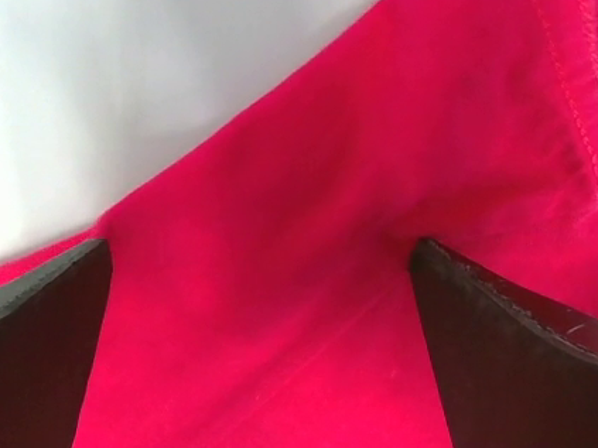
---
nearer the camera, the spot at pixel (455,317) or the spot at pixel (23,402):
The spot at pixel (23,402)
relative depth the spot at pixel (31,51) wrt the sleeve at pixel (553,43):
0.025 meters
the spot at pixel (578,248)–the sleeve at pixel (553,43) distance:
0.053 meters
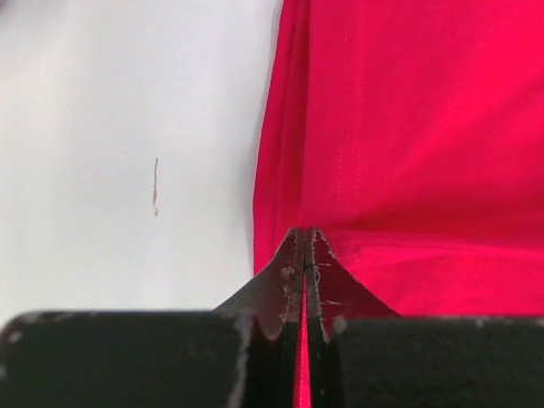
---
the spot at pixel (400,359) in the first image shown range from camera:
0.162 meters
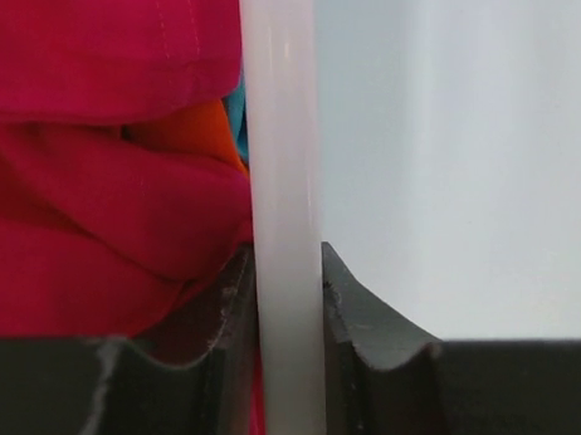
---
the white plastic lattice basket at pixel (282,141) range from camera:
0.100 meters
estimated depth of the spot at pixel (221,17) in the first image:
0.146 meters
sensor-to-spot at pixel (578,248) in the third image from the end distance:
0.148 meters
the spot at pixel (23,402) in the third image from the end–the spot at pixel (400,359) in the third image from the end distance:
0.102 meters
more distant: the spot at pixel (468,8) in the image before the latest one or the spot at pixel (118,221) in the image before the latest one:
The spot at pixel (118,221) in the image before the latest one
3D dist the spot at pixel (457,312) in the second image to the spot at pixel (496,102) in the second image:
0.091 meters
